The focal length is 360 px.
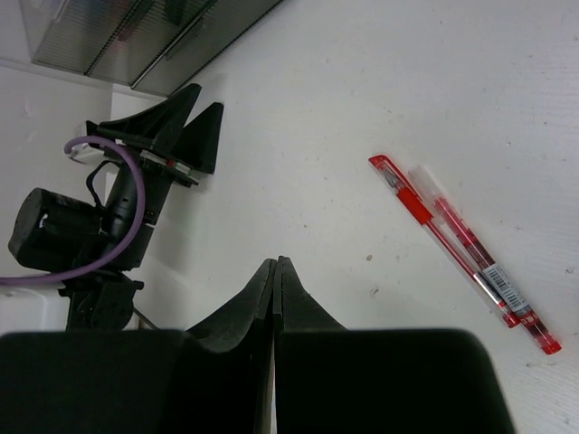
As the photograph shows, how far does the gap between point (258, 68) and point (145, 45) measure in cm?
11.2

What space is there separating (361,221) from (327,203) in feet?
0.12

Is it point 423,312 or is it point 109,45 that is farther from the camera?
point 109,45

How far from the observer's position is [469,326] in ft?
0.78

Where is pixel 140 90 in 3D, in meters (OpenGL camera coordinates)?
(-0.178, 0.152, -0.420)

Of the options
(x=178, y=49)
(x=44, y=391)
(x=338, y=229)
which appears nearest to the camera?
(x=44, y=391)

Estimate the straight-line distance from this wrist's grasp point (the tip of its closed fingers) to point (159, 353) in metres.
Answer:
0.12

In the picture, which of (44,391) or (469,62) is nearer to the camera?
(44,391)

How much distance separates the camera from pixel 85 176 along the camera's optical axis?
0.64 meters

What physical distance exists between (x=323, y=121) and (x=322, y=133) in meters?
0.01

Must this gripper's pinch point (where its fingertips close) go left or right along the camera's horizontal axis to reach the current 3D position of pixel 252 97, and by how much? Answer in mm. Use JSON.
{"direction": "left", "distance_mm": 35}

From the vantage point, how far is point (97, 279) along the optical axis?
0.36 metres

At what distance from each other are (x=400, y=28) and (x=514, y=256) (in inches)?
7.15

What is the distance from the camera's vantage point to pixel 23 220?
328 mm

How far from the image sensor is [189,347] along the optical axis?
0.04 metres

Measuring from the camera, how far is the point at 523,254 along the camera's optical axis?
21.7 cm

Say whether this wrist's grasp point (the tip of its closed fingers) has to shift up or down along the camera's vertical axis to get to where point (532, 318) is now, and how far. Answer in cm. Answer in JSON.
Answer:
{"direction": "down", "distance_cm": 4.0}

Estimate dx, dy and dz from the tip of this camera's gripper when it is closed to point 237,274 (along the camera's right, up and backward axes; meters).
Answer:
(-0.054, -0.042, -0.248)

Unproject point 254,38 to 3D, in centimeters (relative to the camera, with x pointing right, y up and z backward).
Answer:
(-3.8, 18.8, -36.8)

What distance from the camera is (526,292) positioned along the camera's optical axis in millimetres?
217

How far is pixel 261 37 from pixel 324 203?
18.7cm

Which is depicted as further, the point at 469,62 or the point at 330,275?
the point at 330,275

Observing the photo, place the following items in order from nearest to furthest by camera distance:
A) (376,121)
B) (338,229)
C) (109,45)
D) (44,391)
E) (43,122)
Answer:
1. (44,391)
2. (376,121)
3. (338,229)
4. (109,45)
5. (43,122)

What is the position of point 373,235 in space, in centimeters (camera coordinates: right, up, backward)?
(6.5, -1.3, -28.5)

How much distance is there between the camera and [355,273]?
0.972ft

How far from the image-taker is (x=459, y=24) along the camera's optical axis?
23.8cm

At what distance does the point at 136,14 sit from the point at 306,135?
18.0 centimetres
